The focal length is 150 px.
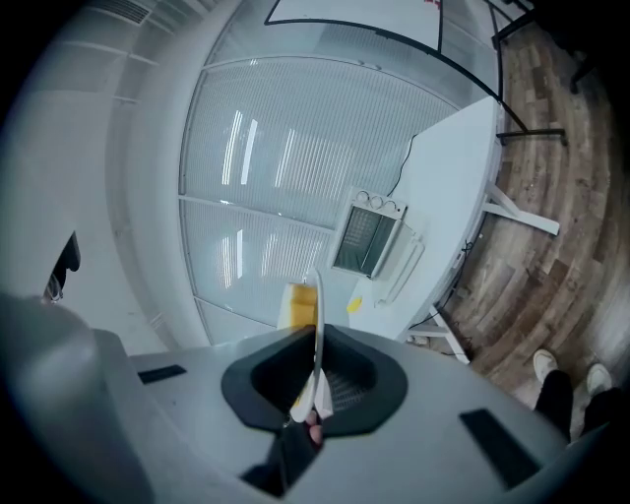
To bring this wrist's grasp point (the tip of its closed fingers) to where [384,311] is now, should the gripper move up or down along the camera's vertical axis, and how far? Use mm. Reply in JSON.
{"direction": "down", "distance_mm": 210}

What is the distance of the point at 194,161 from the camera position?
2.795ft

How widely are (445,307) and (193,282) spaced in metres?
2.439

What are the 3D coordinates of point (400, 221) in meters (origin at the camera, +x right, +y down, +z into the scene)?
(0.374, -0.131, 0.618)

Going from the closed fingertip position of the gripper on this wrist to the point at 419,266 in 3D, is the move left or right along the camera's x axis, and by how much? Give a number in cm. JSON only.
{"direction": "right", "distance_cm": 35.2}

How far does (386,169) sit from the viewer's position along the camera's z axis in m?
0.774

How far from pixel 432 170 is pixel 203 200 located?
1.434 meters

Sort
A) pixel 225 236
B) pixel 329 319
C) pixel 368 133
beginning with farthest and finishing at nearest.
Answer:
pixel 329 319, pixel 225 236, pixel 368 133

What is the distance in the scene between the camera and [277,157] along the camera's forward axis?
813mm

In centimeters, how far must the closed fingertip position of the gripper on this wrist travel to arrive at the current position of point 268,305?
134.3

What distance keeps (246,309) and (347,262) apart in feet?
3.763

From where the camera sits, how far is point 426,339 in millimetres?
1027

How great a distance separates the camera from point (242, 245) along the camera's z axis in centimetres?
107.9

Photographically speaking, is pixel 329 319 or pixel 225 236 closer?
pixel 225 236

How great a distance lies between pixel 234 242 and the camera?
107.5cm

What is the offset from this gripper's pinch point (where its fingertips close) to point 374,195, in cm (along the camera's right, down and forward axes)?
(24.8, -28.9, 48.1)

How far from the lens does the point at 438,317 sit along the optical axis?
94.7cm

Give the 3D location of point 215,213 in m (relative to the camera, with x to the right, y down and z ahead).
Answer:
(-0.793, -0.293, 0.999)

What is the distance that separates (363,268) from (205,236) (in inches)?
49.76

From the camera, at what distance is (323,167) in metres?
0.817

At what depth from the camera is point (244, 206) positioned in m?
0.960

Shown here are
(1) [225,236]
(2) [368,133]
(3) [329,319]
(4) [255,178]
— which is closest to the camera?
(2) [368,133]

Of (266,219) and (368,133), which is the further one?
(266,219)

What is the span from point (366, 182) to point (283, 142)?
558mm

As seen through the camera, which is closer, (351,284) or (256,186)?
(256,186)

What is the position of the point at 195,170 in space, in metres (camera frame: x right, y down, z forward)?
(-0.951, -0.625, 0.880)

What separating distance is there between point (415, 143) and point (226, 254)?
1.494 meters
